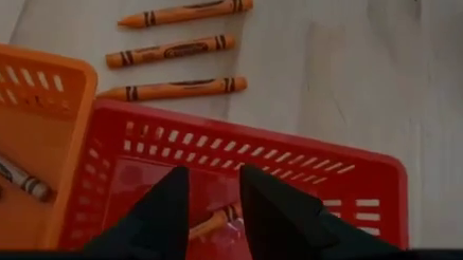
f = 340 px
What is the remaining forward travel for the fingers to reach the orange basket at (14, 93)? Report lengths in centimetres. 7.4
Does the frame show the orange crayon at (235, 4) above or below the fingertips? above
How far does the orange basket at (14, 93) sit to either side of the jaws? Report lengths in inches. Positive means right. -3.9
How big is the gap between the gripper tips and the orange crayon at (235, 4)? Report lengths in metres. 0.162
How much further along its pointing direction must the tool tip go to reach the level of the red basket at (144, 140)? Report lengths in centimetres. 6.5
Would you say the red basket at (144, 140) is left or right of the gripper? left
